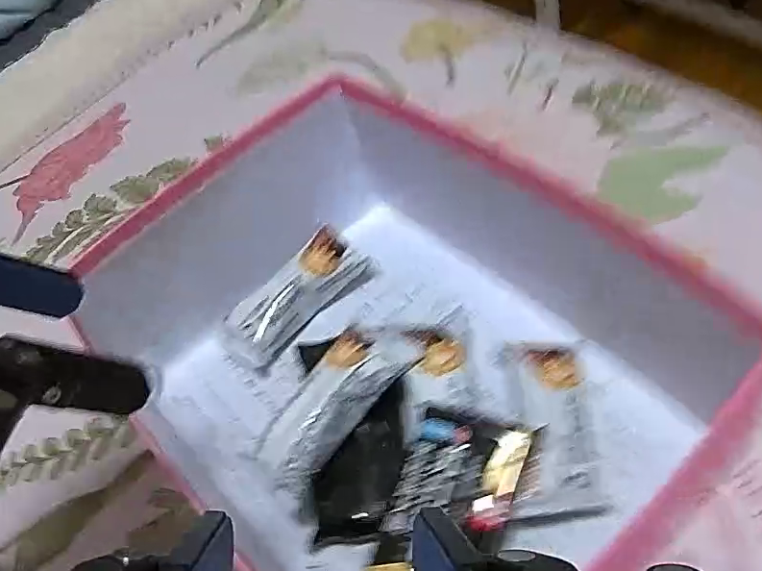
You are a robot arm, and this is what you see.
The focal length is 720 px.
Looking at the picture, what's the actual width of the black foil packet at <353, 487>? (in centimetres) approximately 3.6 centimeters
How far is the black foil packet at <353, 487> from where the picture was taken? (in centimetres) approximately 34.8 centimeters
